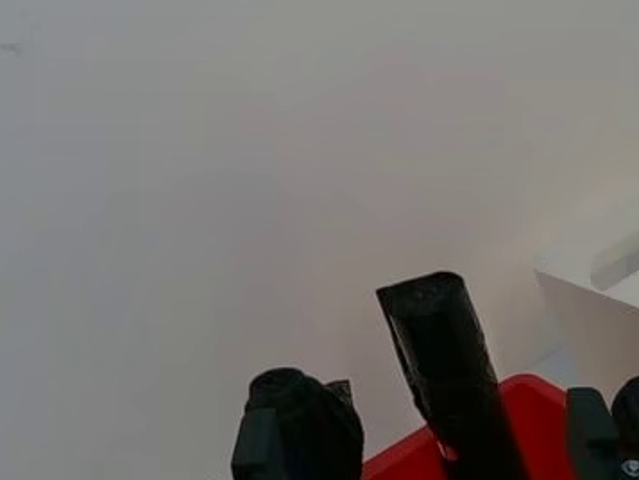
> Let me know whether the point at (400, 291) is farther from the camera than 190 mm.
yep
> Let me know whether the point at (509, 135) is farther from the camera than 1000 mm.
nope
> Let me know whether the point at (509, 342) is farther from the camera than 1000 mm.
nope
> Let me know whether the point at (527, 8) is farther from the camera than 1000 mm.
nope
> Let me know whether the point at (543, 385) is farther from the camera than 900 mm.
nope
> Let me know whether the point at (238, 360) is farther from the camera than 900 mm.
nope
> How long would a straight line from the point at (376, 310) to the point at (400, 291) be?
roughly 126 mm
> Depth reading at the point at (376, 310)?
Approximately 507 mm.
